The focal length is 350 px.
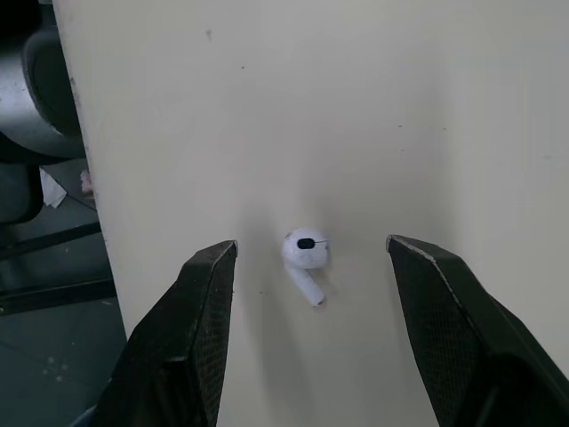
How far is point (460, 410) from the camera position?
0.065m

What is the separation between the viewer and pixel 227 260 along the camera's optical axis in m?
0.090

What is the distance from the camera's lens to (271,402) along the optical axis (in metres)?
0.130

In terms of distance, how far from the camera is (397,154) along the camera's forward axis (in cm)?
11.8

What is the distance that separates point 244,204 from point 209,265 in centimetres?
4.8

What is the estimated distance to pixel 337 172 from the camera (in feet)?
0.390

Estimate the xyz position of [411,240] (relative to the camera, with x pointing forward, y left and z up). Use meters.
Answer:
(0.097, -0.035, -0.007)

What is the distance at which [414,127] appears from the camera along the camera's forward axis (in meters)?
0.116

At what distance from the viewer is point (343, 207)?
0.392 ft

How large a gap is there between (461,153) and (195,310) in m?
0.100

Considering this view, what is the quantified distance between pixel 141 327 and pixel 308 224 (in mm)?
69

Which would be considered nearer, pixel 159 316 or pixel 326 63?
pixel 159 316

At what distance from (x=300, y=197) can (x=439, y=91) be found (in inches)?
2.31

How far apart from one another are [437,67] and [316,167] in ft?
0.170

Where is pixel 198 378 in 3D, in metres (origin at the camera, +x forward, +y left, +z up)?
(0.062, 0.016, -0.030)

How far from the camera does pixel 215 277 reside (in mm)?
77

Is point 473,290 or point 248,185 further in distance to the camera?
point 248,185

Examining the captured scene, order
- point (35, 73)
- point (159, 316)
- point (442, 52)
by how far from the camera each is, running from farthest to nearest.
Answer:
1. point (35, 73)
2. point (442, 52)
3. point (159, 316)

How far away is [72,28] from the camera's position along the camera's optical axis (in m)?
0.125

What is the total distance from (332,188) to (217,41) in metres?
0.065

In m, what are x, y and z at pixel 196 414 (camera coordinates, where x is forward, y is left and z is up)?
(0.064, 0.017, -0.037)

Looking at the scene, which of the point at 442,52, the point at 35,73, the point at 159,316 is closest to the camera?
the point at 159,316

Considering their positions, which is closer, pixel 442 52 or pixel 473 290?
pixel 473 290
